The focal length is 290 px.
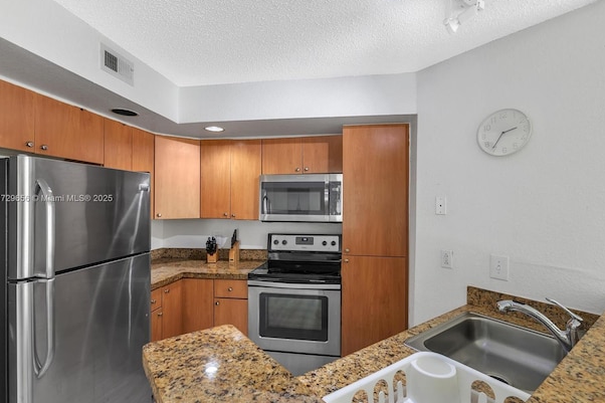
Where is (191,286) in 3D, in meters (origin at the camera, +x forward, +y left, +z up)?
(2.49, 0.96, -0.74)

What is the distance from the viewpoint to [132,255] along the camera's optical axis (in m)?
1.77

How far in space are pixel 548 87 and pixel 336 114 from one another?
1211mm

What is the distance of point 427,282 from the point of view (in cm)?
189

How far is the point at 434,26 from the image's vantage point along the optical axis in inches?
57.7

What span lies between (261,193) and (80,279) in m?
1.48

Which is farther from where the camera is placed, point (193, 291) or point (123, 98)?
point (193, 291)

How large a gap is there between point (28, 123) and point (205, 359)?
173cm

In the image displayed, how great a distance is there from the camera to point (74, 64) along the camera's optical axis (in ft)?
4.73

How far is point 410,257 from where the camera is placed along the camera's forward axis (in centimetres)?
220

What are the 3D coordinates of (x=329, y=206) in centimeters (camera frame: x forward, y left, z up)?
(249, -23, -4)

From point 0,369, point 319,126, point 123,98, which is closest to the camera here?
point 0,369

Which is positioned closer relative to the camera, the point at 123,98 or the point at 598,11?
the point at 598,11

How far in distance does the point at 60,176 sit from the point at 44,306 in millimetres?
577

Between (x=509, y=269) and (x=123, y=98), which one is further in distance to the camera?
(x=123, y=98)

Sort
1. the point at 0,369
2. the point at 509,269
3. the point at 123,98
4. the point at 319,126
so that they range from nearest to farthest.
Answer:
1. the point at 0,369
2. the point at 509,269
3. the point at 123,98
4. the point at 319,126

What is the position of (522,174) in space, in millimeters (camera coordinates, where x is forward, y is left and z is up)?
(1462, -1135, 141)

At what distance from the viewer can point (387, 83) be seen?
2.04 m

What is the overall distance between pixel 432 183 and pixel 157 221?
260 cm

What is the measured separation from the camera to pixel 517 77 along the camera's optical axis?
4.85ft

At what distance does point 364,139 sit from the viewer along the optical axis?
2289 mm

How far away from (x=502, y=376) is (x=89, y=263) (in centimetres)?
206

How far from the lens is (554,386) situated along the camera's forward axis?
587 millimetres
